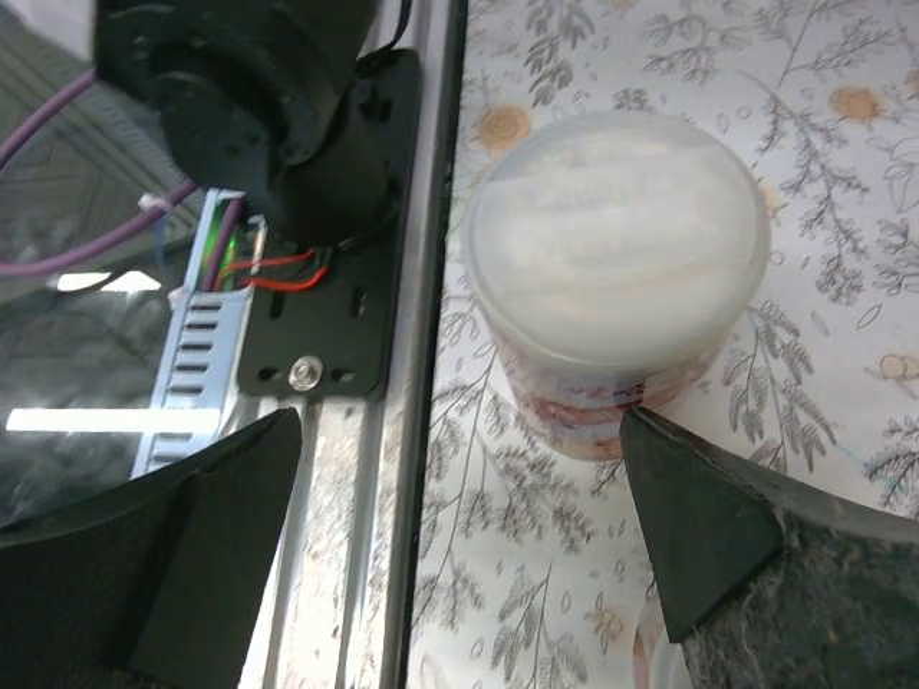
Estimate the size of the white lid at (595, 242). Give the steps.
Real span ≈ 6.5 cm
Endpoints: (465, 242), (768, 242)
Span in the image = 768 − 465 = 303 px
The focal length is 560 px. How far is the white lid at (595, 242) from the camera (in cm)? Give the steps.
Depth = focal length × real span ÷ span in the image = 560 × 6.5 ÷ 303 = 12.0 cm
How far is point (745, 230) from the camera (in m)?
0.12
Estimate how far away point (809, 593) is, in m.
0.07
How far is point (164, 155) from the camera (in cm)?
32.7
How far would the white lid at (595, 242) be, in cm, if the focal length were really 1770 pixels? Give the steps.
Depth = focal length × real span ÷ span in the image = 1770 × 6.5 ÷ 303 = 38.0 cm
